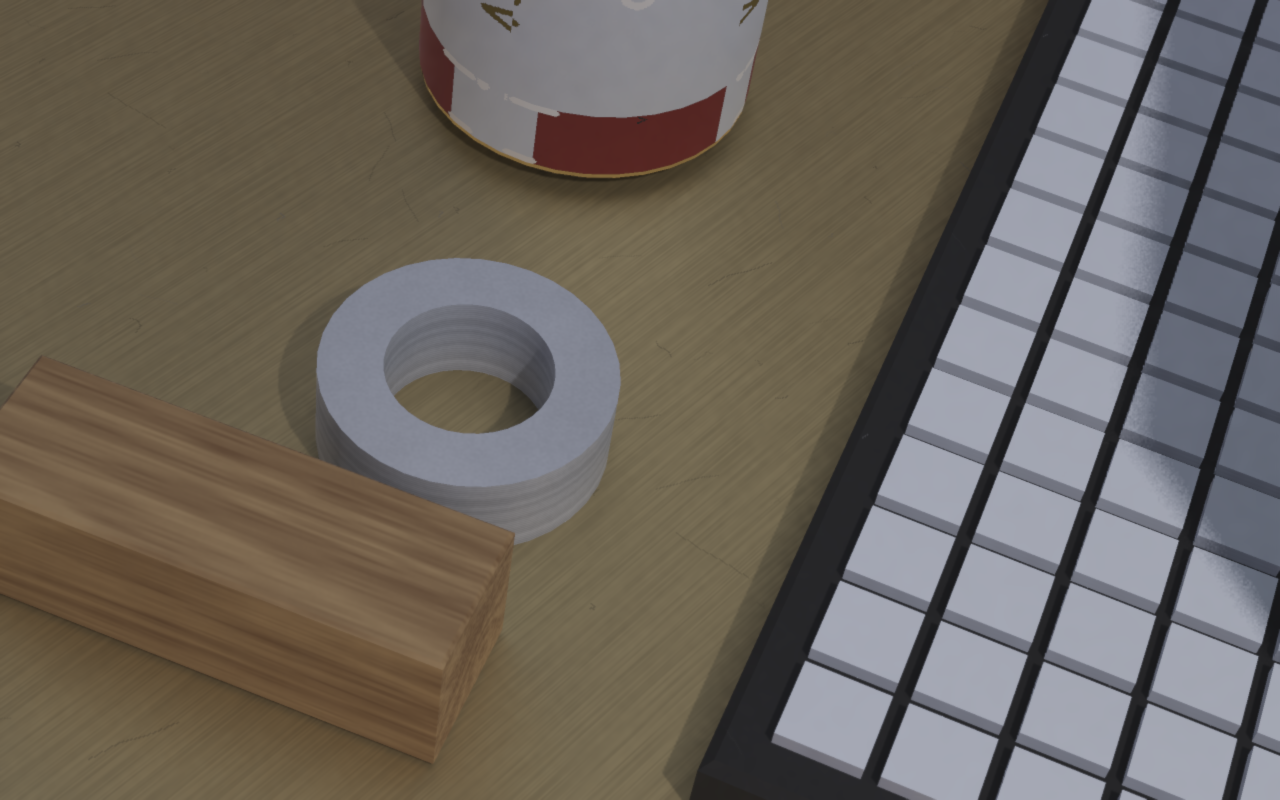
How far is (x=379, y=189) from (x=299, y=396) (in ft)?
0.196

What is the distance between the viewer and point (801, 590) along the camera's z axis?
38.9cm

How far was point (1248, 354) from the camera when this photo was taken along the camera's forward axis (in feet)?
1.450

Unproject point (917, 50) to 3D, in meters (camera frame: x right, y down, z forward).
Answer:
(0.065, -0.082, 0.514)

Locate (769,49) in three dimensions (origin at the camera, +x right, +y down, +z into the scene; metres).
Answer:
(0.030, -0.081, 0.507)

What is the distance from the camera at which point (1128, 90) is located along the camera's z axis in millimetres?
487

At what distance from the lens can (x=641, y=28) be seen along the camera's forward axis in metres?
0.436

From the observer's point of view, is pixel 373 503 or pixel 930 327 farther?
pixel 930 327

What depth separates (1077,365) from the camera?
43.0 centimetres

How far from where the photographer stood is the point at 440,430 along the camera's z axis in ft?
1.301

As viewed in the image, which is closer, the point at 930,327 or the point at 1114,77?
the point at 930,327

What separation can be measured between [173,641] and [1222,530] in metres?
0.191

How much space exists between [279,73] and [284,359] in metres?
0.084

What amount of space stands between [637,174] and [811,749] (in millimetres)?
151

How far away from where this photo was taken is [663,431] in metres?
0.428

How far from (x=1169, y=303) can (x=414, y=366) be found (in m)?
0.153

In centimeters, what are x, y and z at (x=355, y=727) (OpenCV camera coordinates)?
(-4.8, 5.6, 37.3)

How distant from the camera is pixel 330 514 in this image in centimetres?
36.7

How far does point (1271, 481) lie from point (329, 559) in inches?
7.09

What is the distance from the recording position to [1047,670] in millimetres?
381

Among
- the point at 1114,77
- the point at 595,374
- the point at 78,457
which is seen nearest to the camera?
the point at 78,457

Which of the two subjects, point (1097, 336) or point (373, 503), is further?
point (1097, 336)

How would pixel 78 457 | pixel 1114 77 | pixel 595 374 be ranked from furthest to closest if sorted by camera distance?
pixel 1114 77 > pixel 595 374 > pixel 78 457
